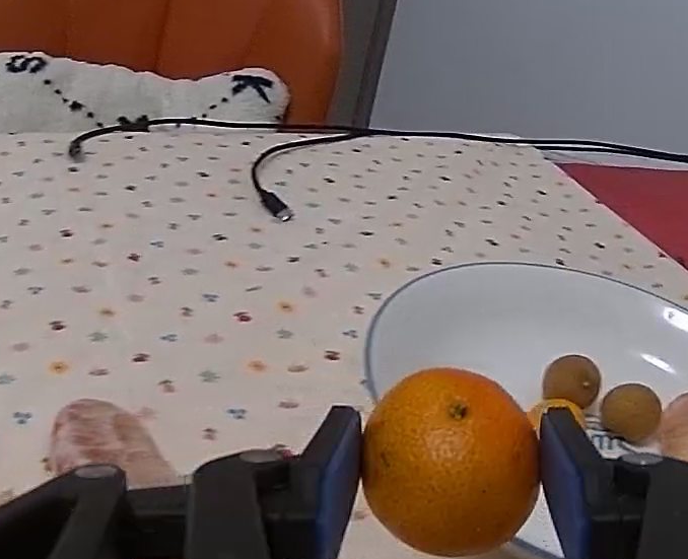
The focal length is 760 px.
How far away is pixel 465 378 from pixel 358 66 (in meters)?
1.823

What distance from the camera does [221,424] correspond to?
0.961 feet

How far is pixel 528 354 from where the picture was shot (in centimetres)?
35.3

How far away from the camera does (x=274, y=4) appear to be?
2.840 feet

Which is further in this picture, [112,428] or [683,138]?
[683,138]

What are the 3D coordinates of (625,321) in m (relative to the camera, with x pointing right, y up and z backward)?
(0.141, -0.022, -0.363)

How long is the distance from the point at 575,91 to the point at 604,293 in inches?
39.05

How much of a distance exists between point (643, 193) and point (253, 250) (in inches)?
15.05

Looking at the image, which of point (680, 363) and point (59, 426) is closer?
point (59, 426)

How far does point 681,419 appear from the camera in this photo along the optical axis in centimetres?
31.2

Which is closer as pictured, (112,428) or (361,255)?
(112,428)

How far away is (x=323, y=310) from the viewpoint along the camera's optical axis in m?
0.375

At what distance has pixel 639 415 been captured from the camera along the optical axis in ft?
0.997

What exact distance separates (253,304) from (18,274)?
0.121 metres

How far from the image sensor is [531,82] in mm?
1368

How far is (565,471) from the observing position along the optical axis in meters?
0.120

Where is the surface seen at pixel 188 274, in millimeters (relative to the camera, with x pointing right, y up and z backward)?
(-81, 2, -386)

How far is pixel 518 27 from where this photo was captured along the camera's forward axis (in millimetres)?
1391

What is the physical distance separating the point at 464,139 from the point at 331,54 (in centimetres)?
26.4

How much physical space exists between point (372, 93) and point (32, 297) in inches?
66.62

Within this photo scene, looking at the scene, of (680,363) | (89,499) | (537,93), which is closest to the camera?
(89,499)

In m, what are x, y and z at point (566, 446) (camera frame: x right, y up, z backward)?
(0.038, -0.029, -0.124)

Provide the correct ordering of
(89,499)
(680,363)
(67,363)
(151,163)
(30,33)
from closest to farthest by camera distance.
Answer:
1. (89,499)
2. (67,363)
3. (680,363)
4. (151,163)
5. (30,33)
